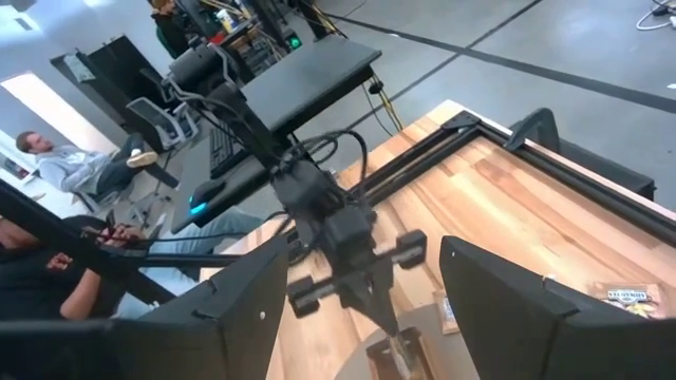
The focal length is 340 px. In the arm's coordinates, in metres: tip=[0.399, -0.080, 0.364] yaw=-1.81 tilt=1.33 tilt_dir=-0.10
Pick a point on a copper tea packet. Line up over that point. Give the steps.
Copper tea packet: pixel (635, 297)
Going straight down, the gripper lands: below the picture
Error right in the picture: about 0.160 m
Error up in the picture: about 0.152 m
Picture right, in the arm's axes = (cos(yaw), sin(yaw)) = (cos(-1.81), sin(-1.81)) = (-0.237, -0.972)
Picture up, in the arm's axes = (-sin(yaw), cos(yaw)) = (0.972, -0.237)
Move = error right * picture right + error up * picture up = 0.160 * (-0.237, -0.972) + 0.152 * (0.972, -0.237) = (0.110, -0.192) m
New position = tip + move = (0.399, -0.080) + (0.110, -0.192) = (0.509, -0.272) m
Length of the move = sqrt(0.110^2 + (-0.192)^2) = 0.221 m
Already lined up (within 0.02 m)? 0.221 >= 0.02, so no
